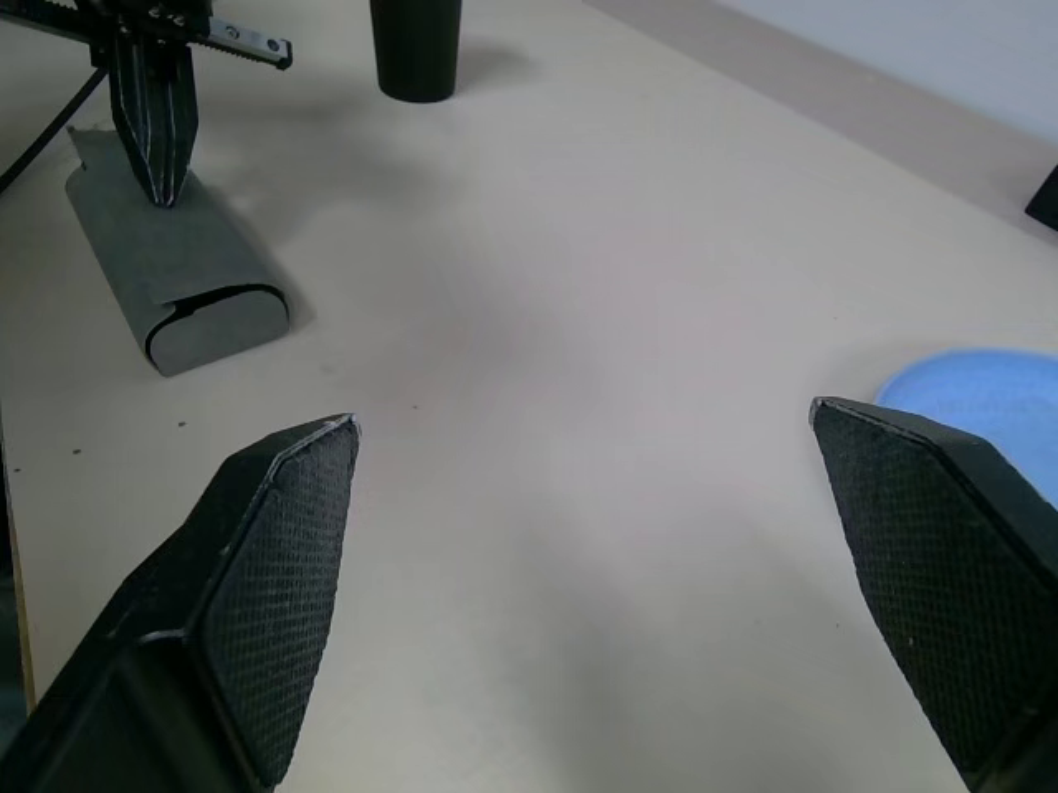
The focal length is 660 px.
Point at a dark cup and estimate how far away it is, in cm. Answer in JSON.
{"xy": [417, 32], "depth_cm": 46.1}
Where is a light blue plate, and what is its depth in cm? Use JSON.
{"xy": [997, 395], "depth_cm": 31.1}
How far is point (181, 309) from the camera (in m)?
0.28
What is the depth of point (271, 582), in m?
0.07
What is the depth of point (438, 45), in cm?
47.7
